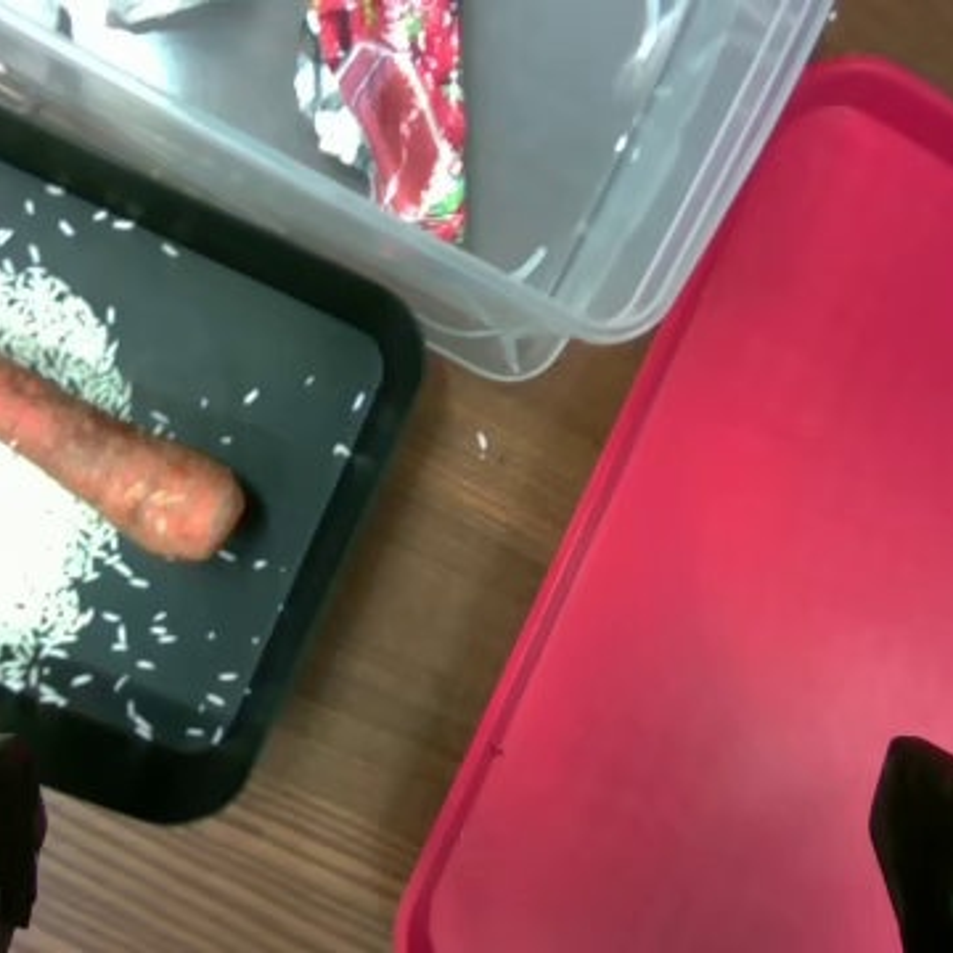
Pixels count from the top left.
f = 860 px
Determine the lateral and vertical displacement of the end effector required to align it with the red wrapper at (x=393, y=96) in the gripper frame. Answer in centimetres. It's 2.4 centimetres left and 6.1 centimetres up in the gripper's frame.
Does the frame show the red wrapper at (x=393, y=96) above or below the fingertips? The red wrapper at (x=393, y=96) appears above the fingertips in the frame.
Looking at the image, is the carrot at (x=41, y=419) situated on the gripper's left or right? Left!
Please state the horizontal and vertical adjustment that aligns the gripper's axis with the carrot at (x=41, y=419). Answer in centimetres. The in-plane displacement from the gripper axis to the carrot at (x=41, y=419) amounts to 13.2 centimetres left and 2.9 centimetres down.
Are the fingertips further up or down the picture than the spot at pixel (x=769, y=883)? The fingertips are further up in the picture.
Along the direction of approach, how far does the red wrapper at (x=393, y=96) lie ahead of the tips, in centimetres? About 25.1 centimetres along the axis.
